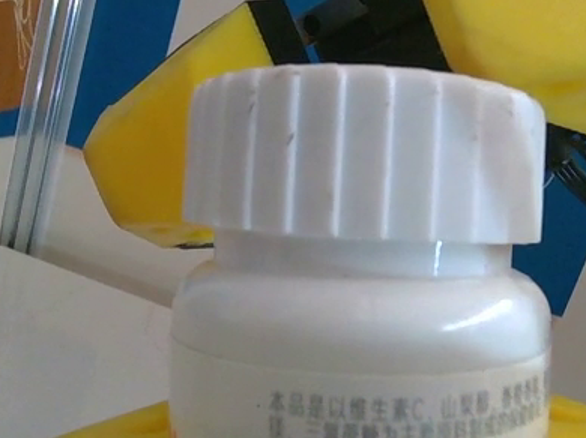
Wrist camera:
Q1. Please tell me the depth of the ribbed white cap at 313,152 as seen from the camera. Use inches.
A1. 2.0 in.

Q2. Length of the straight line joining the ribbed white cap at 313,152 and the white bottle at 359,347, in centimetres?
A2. 1.7 cm.

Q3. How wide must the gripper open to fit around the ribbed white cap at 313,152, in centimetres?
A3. 1.5 cm.

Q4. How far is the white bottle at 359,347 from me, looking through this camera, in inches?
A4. 2.0 in.

